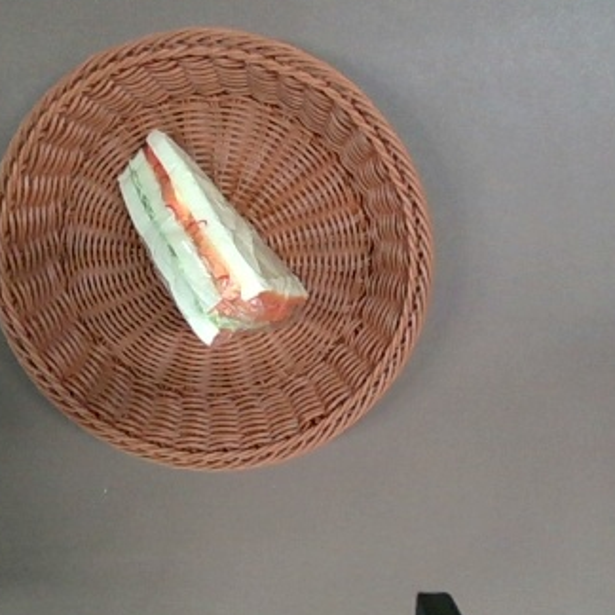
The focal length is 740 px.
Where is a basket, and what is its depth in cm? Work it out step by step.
Pixel: (80, 363)
Edges: (208, 29), (208, 469)
Size in the image = 469 - 29 = 440 px
True size ~ 29.2 cm
Distance = focal length * true size / size in the image = 740 * 29.2 / 440 = 49.1 cm
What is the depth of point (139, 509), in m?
0.589
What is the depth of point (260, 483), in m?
0.586
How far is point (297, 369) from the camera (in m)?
0.546
